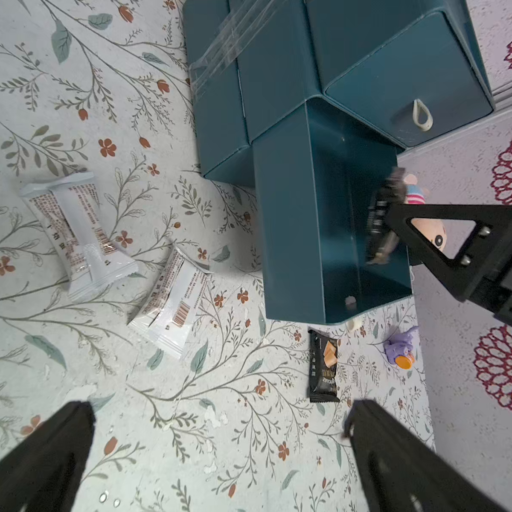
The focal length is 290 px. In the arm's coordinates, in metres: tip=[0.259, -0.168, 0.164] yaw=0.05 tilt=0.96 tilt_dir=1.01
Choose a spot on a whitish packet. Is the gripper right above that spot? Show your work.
Whitish packet: at (62, 201)
Going straight down, the gripper lands at: (92, 373)
Offset right in the image: about -0.038 m
Offset up in the image: about 0.113 m
Image right, in the arm's axes = (cos(yaw), sin(yaw)) = (cos(0.05), sin(0.05)) = (0.999, 0.050)
Image up, in the arm's axes = (-sin(yaw), cos(yaw)) = (-0.050, 0.999)
Move = offset right * image right + offset up * image up = -0.038 * (0.999, 0.050) + 0.113 * (-0.050, 0.999) = (-0.044, 0.111) m
Target = tip + move = (0.259, -0.168) + (-0.044, 0.111) = (0.215, -0.057) m
Length of the move = sqrt((-0.044)^2 + 0.111^2) = 0.119 m
Lined up (within 0.02 m)? 0.119 >= 0.02, so no
